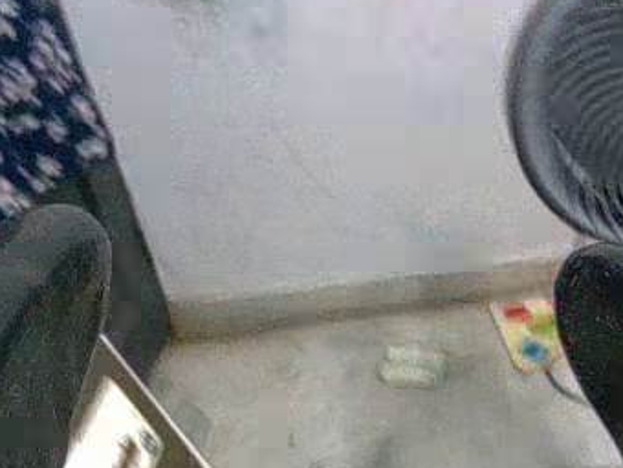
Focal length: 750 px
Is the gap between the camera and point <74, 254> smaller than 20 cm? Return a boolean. True
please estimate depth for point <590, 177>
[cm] 61.3 cm
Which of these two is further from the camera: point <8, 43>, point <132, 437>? Point <8, 43>
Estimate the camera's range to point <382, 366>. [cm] 136.0 cm
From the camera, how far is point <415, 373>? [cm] 131.8 cm
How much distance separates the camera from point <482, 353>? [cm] 133.1 cm
